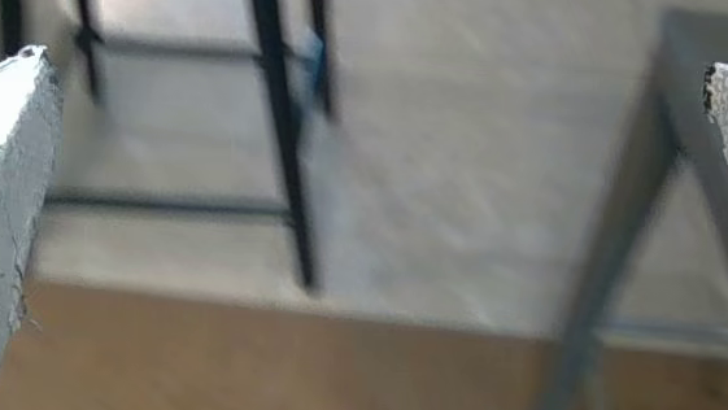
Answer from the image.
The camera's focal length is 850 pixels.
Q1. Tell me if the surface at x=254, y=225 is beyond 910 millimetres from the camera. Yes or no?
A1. yes

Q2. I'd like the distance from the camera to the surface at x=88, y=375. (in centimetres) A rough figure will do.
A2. Roughly 103 centimetres.

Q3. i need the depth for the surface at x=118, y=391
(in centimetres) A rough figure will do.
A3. About 102 centimetres.

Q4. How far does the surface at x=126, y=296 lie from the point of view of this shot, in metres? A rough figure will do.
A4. I'd say 1.11 metres.

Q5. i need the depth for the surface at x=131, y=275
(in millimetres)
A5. The depth is 1139 millimetres.

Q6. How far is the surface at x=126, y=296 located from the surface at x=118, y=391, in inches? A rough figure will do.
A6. The distance is about 6 inches.

